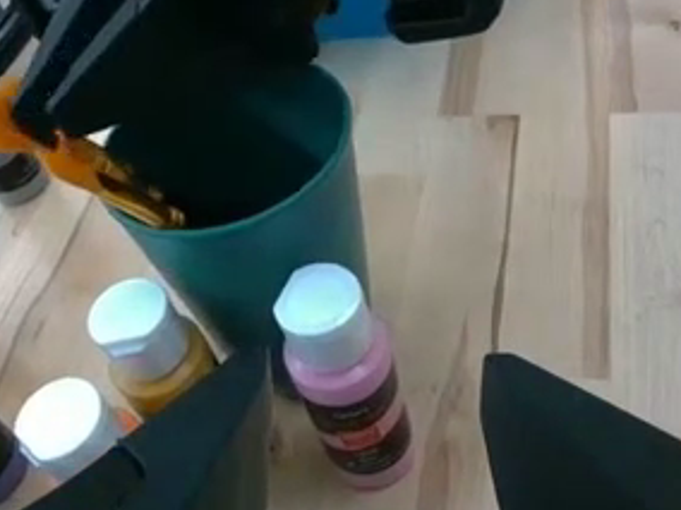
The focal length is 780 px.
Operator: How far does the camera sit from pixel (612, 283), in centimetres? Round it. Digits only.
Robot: 33
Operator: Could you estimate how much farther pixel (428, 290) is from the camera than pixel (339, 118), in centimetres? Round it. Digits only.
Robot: 9
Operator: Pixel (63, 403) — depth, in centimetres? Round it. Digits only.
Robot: 22
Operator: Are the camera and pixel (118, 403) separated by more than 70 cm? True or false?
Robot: False.
